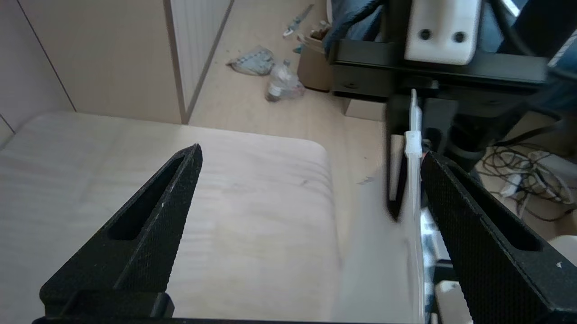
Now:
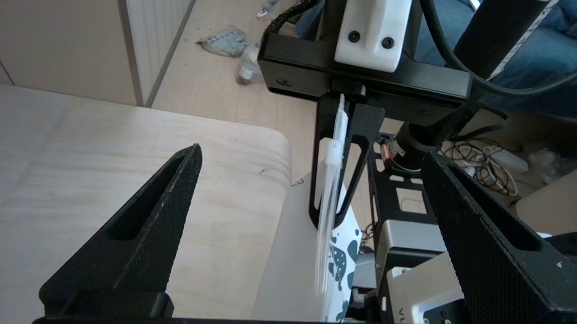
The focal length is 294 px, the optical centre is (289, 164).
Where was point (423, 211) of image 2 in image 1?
hidden
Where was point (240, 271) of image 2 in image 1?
[288, 282]
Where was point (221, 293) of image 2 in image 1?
[270, 305]
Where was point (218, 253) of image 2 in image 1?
[265, 264]
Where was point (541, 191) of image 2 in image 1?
out of view
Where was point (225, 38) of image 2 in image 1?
[253, 58]
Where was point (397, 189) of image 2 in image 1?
hidden
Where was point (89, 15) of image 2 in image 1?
[142, 43]
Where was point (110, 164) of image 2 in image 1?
hidden
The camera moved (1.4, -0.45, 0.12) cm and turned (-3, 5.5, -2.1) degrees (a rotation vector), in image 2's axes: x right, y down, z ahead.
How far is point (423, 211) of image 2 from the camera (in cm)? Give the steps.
Match in image 1: hidden, so can't triangulate
Estimated depth: about 54.6 cm
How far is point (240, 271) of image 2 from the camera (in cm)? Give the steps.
Match in image 1: (288, 282)
Lens distortion: small
With the camera's turn undone = (288, 282) rotated by (3, -5.5, 2.1) degrees = (256, 264)
Disparity in x = 256 - 240 = 16 px
Pixels from centre = 256 - 289 = -33 px
Depth = (focal length * move right - pixels from centre * move ahead) / disparity = (294 * 1.4 - (-33) * 0.12) / 16 = (411.6 - (-3.96)) / 16 = 415.56 / 16 = 26.0 cm
